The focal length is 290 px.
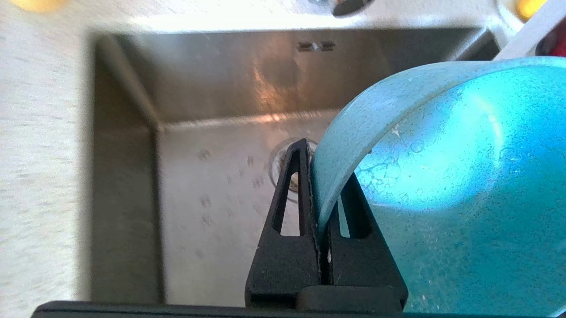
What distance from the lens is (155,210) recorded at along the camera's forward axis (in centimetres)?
42.0

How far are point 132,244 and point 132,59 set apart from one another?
0.689 feet

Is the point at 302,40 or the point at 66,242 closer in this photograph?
the point at 66,242

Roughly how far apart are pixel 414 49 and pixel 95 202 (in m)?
0.439

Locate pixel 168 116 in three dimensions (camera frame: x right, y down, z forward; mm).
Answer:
(-183, -72, 453)

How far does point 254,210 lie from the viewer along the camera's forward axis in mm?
464

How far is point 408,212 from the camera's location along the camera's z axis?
0.556ft

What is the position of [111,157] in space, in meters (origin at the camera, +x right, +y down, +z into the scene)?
(-0.175, -0.005, 0.289)

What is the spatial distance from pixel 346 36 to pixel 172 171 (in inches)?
12.72

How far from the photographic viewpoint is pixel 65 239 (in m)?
0.215

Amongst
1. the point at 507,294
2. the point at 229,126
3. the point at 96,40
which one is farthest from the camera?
the point at 229,126

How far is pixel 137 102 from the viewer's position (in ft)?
1.280

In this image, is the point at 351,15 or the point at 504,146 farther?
the point at 351,15

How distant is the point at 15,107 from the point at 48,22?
0.090 m

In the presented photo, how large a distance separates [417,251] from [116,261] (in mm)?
262

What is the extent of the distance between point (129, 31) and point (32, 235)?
20.7 cm

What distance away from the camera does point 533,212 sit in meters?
0.153

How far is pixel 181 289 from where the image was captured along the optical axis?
1.380ft

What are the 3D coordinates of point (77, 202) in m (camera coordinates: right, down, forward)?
(-0.163, 0.032, 0.224)

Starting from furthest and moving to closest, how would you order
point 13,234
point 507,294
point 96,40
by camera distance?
point 96,40 → point 13,234 → point 507,294

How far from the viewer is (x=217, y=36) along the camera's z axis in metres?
0.325

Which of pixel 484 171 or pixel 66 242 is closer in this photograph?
pixel 484 171

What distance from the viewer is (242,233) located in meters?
0.450
